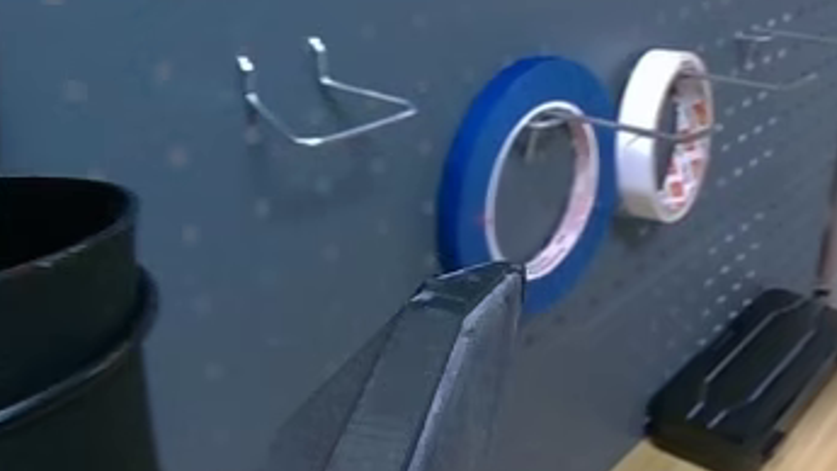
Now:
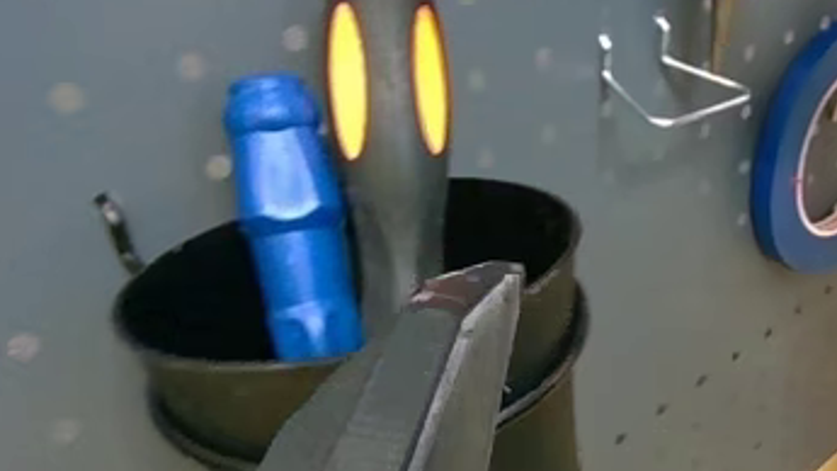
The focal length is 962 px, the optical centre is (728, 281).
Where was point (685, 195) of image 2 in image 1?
[356, 232]
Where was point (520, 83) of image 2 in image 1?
[135, 99]
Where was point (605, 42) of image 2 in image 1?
[245, 63]
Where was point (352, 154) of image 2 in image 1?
out of view
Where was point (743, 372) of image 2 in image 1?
hidden
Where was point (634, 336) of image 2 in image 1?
[304, 386]
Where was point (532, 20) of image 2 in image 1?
[147, 30]
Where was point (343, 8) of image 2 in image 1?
out of view
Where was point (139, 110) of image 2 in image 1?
out of view
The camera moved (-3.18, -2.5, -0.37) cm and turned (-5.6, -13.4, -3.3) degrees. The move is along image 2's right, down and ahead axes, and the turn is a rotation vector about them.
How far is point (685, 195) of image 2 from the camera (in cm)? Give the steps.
Same point in image 1: (356, 232)
Lens distortion: small
With the camera's turn undone = (356, 232) rotated by (5.6, 13.4, 3.3) degrees = (601, 128)
Disparity in x = 601 - 685 = -84 px
Pixels from centre = 601 - 728 = -127 px
Depth = (focal length * move right - pixels from centre * move ahead) / disparity = (962 * (-3.18) - (-127) * (-0.37)) / (-84) = (-3059.16 - 46.99) / (-84) = -3106.15 / (-84) = 37.0 cm
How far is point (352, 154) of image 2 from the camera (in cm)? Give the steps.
Same point in image 1: out of view, so can't triangulate
Depth ~ 19.2 cm
